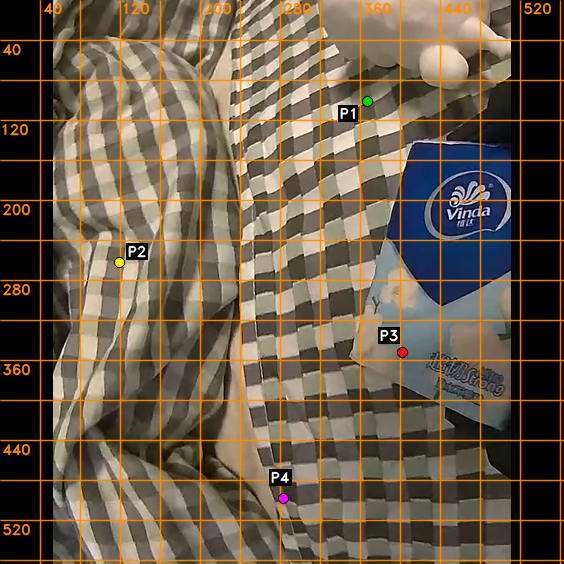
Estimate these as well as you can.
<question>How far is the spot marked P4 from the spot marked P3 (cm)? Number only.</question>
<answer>9.8</answer>
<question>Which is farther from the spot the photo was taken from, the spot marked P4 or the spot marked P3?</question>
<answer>spot marked P4</answer>
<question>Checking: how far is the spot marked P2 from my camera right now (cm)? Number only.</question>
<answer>17.2</answer>
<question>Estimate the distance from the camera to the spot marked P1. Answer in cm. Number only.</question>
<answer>14.1</answer>
